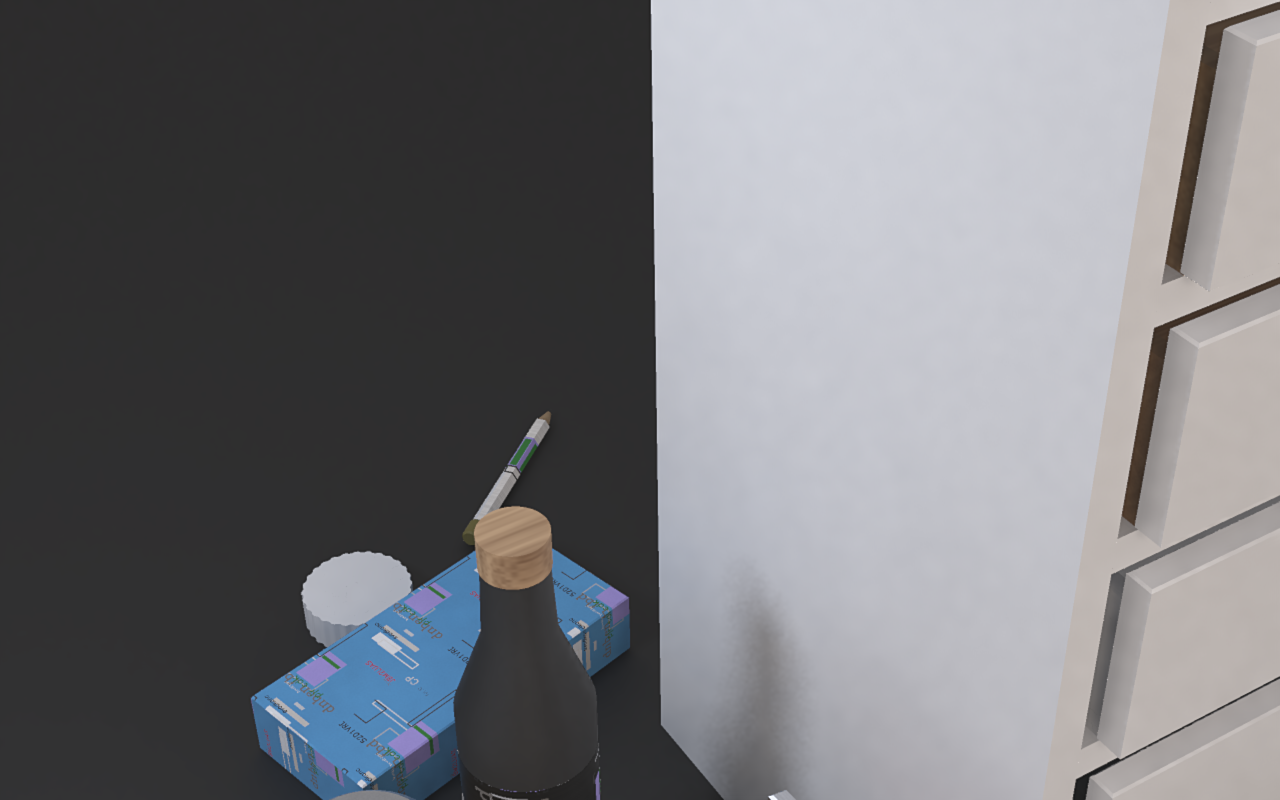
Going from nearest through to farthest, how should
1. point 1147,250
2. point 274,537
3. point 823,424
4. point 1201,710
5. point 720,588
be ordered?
1. point 1147,250
2. point 1201,710
3. point 823,424
4. point 720,588
5. point 274,537

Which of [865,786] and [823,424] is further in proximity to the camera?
[865,786]

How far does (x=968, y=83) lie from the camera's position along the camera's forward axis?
0.59 m

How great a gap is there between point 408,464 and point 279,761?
0.797 ft

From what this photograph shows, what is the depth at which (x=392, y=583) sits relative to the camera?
3.437 ft

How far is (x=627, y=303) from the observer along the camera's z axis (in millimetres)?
1295

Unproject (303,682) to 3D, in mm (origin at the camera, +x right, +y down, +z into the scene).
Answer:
(-167, 140, 963)

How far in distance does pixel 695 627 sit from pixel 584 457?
0.27 metres

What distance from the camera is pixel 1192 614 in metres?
0.65

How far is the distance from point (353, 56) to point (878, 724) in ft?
3.18

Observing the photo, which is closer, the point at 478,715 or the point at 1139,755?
the point at 1139,755

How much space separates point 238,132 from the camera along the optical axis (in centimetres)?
149.2

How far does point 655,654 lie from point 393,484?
0.694ft

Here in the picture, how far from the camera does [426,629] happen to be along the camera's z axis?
3.256 ft

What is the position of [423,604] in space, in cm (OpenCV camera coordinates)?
(-11.2, 10.6, 100.7)

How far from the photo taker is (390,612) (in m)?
1.00

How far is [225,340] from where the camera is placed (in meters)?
1.27
